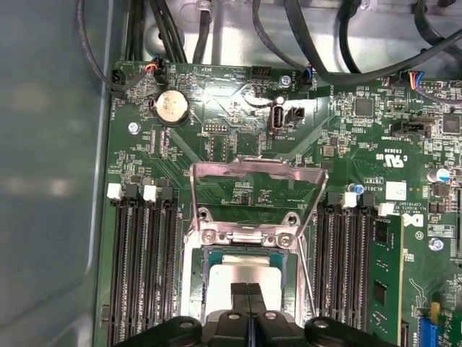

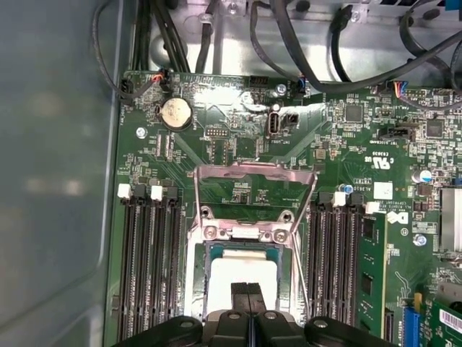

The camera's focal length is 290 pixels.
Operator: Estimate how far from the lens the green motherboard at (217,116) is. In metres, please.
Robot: 0.198
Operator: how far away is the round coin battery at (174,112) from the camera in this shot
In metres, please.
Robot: 0.192
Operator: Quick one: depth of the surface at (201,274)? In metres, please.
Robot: 0.190
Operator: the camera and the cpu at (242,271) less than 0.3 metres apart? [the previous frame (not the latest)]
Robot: yep
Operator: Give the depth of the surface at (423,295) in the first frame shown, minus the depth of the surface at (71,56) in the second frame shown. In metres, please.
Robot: 0.040
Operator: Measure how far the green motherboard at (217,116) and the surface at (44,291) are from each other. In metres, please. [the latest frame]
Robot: 0.139
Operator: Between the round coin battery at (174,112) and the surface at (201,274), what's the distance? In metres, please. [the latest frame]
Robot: 0.109
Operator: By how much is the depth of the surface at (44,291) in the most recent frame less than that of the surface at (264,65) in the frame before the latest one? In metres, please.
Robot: 0.068
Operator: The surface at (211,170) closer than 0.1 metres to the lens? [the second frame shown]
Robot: nope
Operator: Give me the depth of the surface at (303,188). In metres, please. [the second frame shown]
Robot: 0.195
